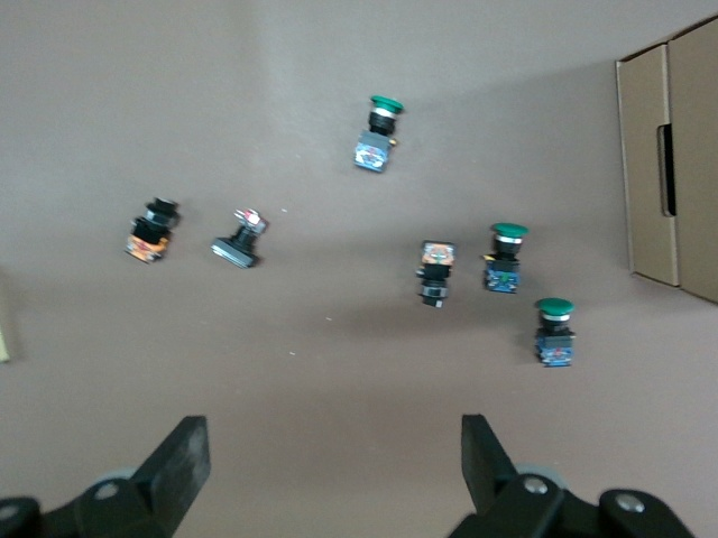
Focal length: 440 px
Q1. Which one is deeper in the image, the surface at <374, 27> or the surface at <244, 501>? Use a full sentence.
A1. Looking at the surface at <244, 501> and the surface at <374, 27>, the one further back is the surface at <244, 501>.

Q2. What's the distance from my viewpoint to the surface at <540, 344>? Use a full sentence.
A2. In camera coordinates, the surface at <540, 344> has a depth of 52.2 cm.

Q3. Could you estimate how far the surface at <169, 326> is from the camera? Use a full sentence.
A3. In this image, the depth of the surface at <169, 326> is roughly 56.4 cm.

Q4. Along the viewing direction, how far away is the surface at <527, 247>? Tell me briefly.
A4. The surface at <527, 247> sits 51.9 cm from the camera.

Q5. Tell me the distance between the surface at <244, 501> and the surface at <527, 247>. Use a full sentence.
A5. Taking depth into account, the surface at <244, 501> and the surface at <527, 247> are 52.1 cm apart.

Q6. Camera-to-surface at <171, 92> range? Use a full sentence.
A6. The camera's distance to the surface at <171, 92> comes out to 50.2 cm.

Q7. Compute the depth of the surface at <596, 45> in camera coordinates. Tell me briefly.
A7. The surface at <596, 45> is at a depth of 47.0 cm.

